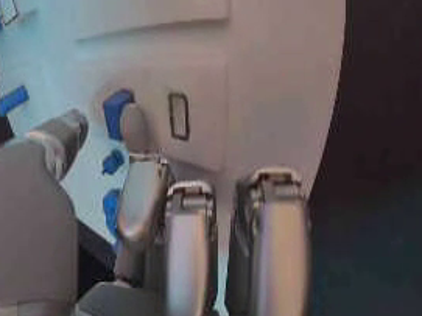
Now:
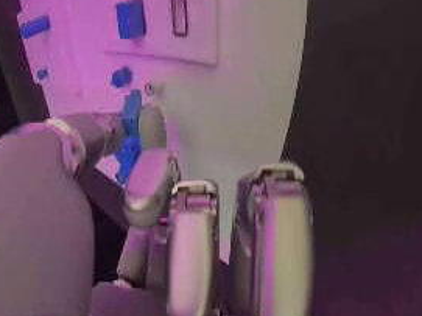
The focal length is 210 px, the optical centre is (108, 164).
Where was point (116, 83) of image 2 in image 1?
[106, 171]
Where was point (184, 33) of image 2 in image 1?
[185, 136]
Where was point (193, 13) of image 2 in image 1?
[196, 115]
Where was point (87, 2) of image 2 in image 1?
[68, 81]
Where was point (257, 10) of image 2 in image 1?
[272, 117]
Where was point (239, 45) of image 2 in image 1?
[248, 152]
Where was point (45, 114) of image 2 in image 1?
hidden
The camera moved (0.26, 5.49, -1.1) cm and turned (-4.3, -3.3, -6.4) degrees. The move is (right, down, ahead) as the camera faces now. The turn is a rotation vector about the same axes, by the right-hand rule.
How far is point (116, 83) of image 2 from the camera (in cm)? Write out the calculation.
Match in image 1: (106, 171)
Lens distortion: too large to triangulate
Depth ≈ 19.2 cm
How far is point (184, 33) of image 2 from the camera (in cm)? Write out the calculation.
Match in image 1: (185, 136)
Lens distortion: too large to triangulate
Depth ≈ 12.7 cm
